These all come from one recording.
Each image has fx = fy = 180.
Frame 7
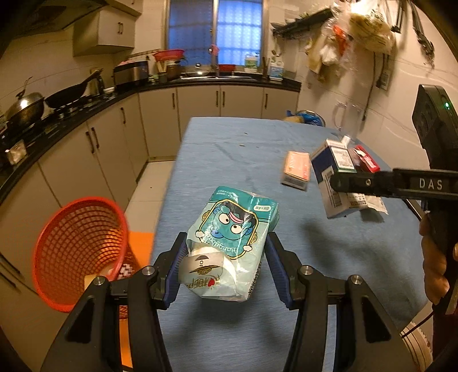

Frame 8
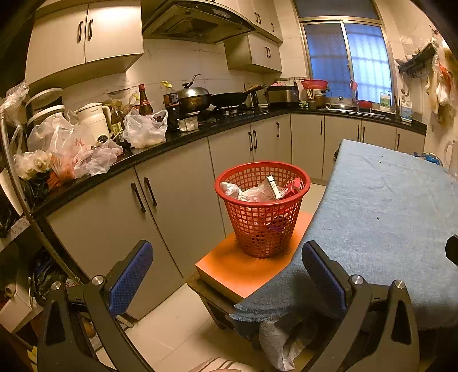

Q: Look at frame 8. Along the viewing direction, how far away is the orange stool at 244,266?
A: around 15.5 in
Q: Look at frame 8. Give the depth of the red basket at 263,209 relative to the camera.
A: around 12.3 in
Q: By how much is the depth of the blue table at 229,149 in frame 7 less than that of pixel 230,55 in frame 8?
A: 39.8 in
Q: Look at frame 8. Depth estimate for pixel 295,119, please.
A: around 61.3 in
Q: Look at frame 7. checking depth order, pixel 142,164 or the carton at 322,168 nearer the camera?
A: the carton at 322,168
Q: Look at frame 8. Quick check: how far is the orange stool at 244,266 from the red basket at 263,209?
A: around 6.8 in
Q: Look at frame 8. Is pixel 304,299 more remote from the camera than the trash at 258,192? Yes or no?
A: no
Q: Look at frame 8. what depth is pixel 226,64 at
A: around 58.5 in
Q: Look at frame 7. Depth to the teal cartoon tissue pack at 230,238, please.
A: around 4.6 in
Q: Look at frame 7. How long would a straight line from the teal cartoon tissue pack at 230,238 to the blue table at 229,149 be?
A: around 12.4 in
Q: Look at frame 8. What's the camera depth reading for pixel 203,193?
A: around 35.4 in
